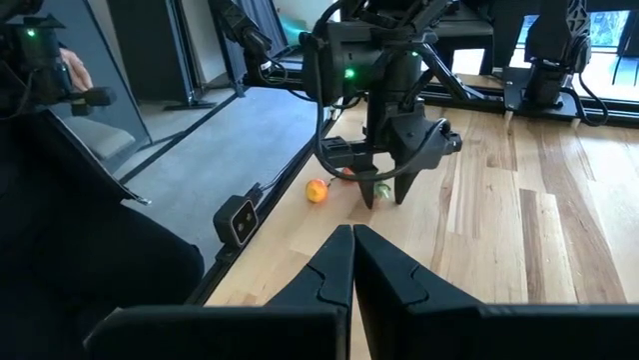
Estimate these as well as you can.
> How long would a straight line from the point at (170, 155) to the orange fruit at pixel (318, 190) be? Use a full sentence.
The estimated distance from the orange fruit at pixel (318, 190) to the point at (170, 155) is 76.6 inches.
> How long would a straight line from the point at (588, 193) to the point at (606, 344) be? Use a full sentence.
The estimated distance from the point at (606, 344) to the point at (588, 193) is 20.4 inches.
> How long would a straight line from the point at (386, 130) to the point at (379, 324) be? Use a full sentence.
The estimated distance from the point at (379, 324) to the point at (386, 130) is 12.2 inches.
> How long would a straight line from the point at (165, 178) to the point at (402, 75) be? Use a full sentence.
The estimated distance from the point at (402, 75) to the point at (165, 178) is 73.9 inches.
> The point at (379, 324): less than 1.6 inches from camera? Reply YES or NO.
NO
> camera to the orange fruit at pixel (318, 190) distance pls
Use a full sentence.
The camera depth at the orange fruit at pixel (318, 190) is 17.5 inches.
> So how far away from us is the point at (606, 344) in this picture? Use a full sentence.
Looking through the camera, the point at (606, 344) is about 1.4 inches away.
